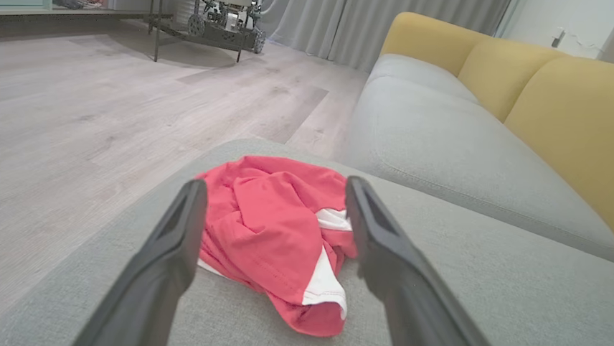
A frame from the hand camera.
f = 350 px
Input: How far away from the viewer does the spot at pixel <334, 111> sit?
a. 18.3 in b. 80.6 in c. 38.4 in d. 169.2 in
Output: b
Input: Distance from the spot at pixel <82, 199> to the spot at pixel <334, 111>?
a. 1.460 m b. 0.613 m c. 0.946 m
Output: a
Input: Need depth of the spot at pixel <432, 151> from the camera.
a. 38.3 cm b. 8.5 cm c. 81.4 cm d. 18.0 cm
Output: c
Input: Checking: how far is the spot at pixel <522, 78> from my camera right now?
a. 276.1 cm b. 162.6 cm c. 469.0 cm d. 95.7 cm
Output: b
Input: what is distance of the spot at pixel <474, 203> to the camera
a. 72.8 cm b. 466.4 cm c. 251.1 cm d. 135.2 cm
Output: a
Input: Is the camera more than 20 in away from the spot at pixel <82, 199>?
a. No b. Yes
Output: b
